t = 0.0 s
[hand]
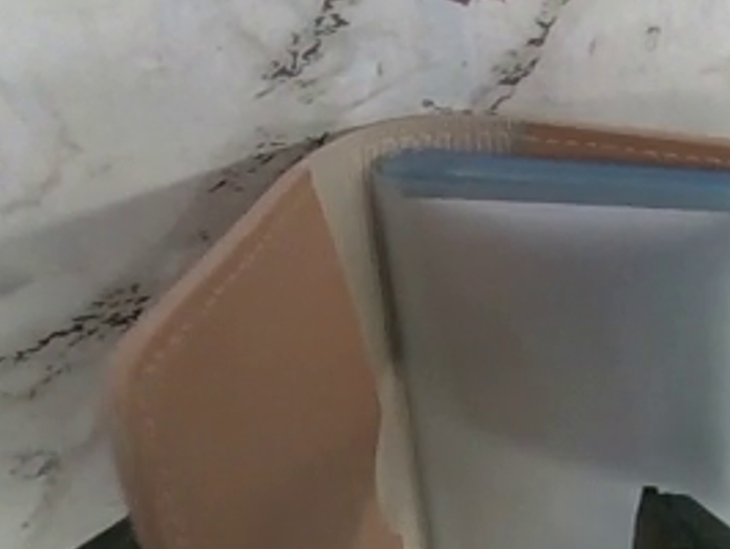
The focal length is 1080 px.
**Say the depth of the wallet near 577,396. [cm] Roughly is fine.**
16 centimeters

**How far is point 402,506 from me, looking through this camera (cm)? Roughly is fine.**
18 centimeters

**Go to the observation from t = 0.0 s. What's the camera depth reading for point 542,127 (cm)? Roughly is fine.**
17 centimeters

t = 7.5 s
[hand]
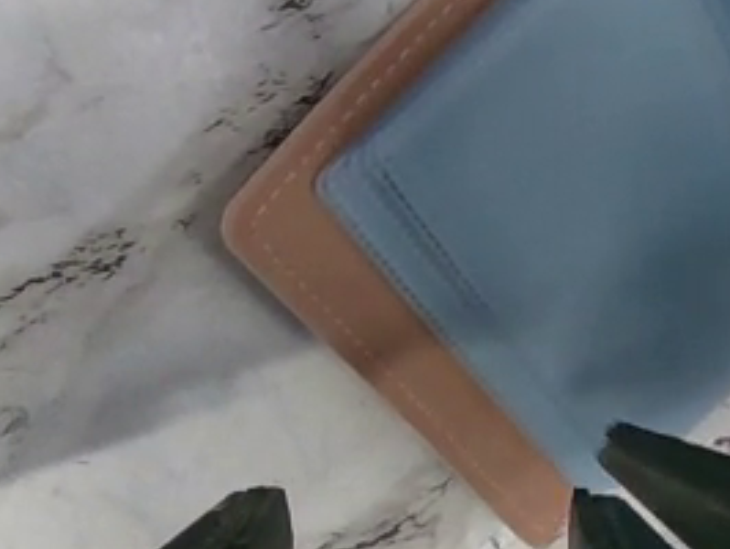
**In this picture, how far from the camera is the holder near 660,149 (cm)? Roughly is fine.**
17 centimeters

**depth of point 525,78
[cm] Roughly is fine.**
16 centimeters

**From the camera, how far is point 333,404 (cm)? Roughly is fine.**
18 centimeters

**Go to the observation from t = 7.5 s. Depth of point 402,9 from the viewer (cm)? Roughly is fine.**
16 centimeters

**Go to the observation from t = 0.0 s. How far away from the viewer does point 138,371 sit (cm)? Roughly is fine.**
11 centimeters

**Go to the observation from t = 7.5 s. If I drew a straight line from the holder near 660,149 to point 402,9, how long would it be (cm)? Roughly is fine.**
5 centimeters

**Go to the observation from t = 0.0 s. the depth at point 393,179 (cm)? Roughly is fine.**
16 centimeters

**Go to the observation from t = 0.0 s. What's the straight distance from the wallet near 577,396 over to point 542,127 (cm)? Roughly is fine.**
4 centimeters

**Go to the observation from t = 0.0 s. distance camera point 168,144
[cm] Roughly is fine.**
16 centimeters

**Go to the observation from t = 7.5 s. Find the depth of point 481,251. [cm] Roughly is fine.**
17 centimeters

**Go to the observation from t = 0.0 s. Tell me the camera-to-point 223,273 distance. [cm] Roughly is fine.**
13 centimeters

